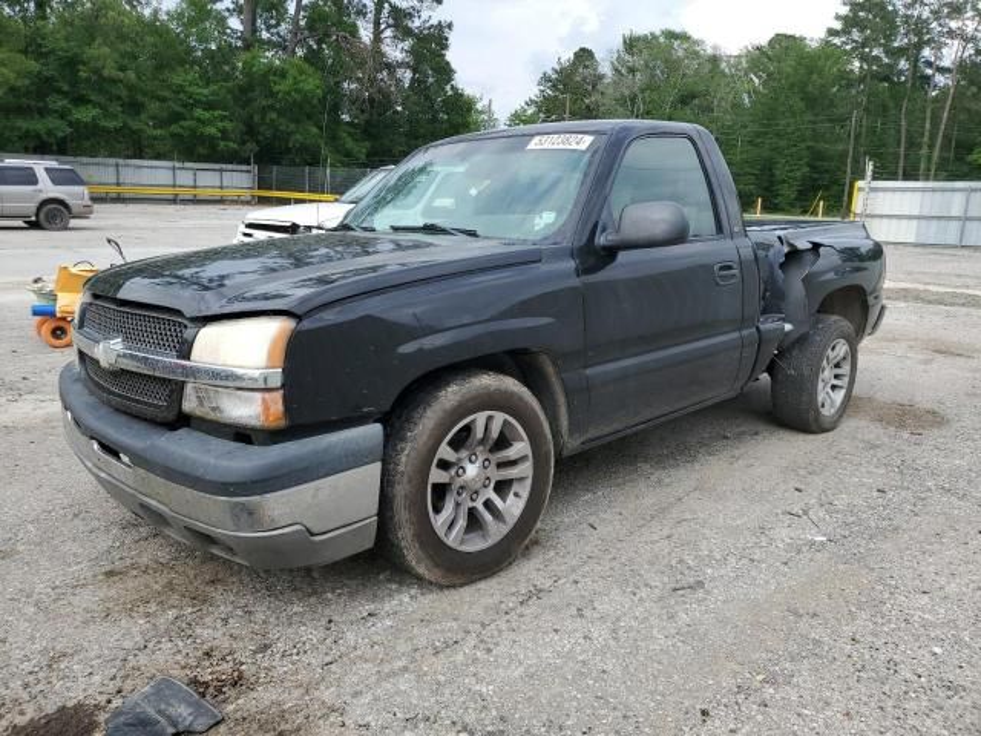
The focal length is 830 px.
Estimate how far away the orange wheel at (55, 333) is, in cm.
768.4
